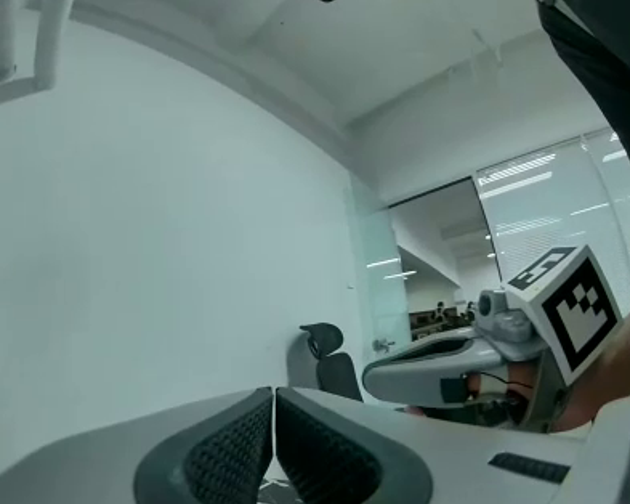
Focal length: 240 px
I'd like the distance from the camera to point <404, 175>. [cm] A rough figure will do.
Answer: Somewhere near 262 cm.
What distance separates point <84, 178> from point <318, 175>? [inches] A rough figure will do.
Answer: My estimate is 58 in.
